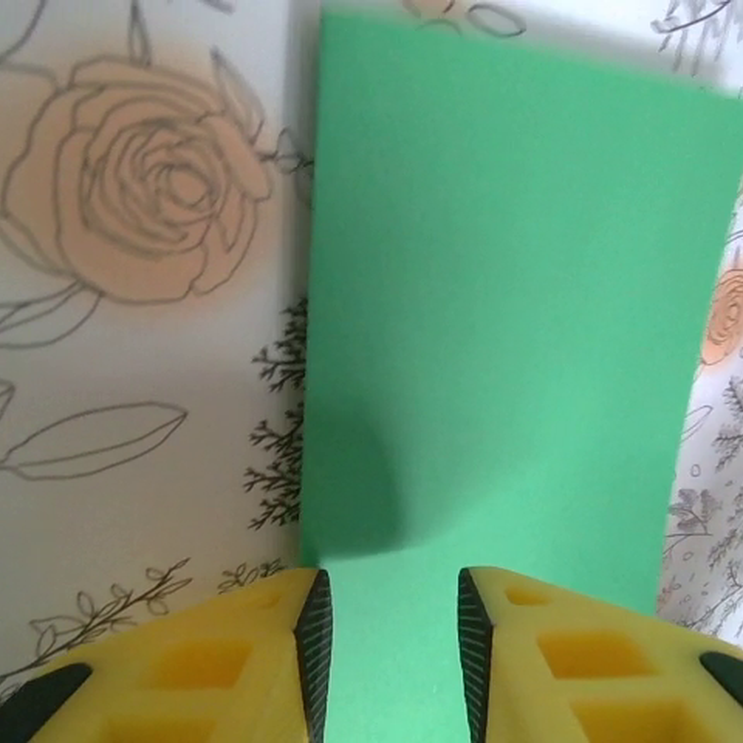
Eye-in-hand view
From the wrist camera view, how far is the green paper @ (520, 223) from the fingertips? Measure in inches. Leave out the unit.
2.3
